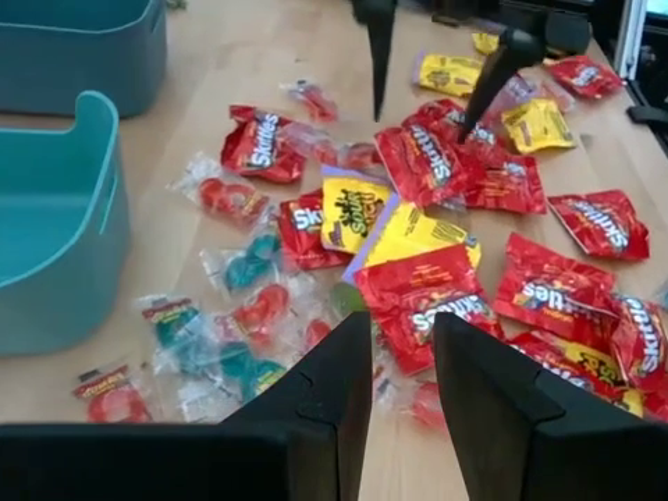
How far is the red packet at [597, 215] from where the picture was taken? Approximately 36.1 cm.
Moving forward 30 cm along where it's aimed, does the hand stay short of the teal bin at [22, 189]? No.
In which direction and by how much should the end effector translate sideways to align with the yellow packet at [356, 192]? Left 1.9 cm.
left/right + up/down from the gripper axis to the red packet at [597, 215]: Right 17.3 cm and down 3.7 cm.
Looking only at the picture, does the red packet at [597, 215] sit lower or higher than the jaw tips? Higher.
